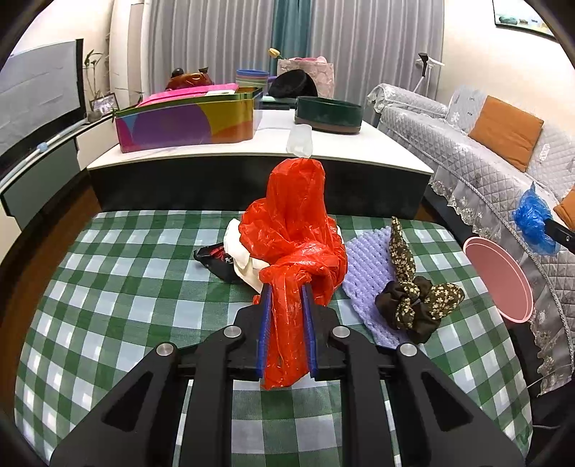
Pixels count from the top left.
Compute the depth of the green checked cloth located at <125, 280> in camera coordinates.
Close to 8.6 in.
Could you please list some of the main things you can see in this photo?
Plastic bags, checked cloth, sofa, cushions, curtains
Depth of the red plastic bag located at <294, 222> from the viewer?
The camera is 5.5 in from the red plastic bag located at <294, 222>.
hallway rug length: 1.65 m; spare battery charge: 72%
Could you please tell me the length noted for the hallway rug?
The hallway rug's length is noted as 1.65 m.
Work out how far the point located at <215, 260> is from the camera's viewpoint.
9.5 in from the camera.
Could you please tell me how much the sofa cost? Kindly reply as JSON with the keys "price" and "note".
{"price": null, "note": "The price of the sofa can't be told from the photo."}
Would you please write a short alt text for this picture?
A robot gripper reaches over a checked tabletop with assorted soft items in a living room.
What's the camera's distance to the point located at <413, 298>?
About 7.1 in from the camera.
